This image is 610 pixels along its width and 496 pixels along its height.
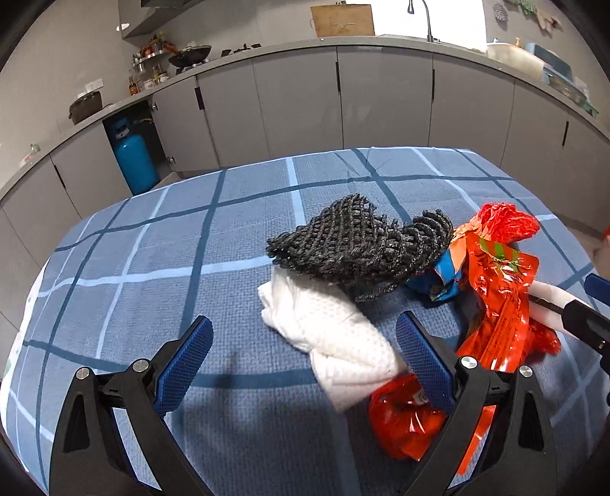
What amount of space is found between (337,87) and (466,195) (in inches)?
36.93

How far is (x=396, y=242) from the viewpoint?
0.120 m

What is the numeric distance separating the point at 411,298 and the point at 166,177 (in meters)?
1.894

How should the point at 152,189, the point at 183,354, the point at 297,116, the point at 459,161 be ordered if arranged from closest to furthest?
the point at 183,354, the point at 459,161, the point at 297,116, the point at 152,189

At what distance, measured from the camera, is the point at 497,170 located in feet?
0.976

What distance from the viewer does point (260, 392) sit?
126 millimetres

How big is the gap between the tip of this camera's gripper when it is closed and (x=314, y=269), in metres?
0.025

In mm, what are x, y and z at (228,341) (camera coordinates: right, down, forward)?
(-53, 65, 154)

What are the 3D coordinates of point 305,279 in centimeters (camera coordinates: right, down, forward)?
(0.2, 1.8, 14.8)

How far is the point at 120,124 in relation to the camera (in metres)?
1.093

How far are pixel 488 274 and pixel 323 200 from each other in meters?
0.183

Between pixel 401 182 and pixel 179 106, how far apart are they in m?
1.516

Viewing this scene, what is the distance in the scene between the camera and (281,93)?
982 millimetres

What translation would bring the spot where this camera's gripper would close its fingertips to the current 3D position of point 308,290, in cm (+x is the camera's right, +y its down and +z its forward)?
(0.4, -1.0, 1.3)

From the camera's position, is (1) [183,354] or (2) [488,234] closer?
(1) [183,354]

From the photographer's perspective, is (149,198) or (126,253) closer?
(126,253)

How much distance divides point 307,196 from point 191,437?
0.837 feet

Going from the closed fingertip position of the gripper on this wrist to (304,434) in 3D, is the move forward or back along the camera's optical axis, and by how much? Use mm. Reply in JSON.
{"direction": "back", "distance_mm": 25}

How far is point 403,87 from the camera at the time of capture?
2.587ft

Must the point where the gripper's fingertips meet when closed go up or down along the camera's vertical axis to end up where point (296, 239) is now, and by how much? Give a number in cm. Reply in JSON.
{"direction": "up", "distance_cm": 4.2}

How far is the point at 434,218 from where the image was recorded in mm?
141

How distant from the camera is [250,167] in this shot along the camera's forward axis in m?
0.347

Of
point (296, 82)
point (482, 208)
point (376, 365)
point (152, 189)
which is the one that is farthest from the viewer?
point (152, 189)

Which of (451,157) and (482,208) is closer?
(482,208)

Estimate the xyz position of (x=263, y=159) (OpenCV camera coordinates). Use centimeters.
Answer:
(-23.3, -53.5, 130.7)

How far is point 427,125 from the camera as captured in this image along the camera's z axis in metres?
0.871

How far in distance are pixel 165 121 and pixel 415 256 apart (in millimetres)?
1764
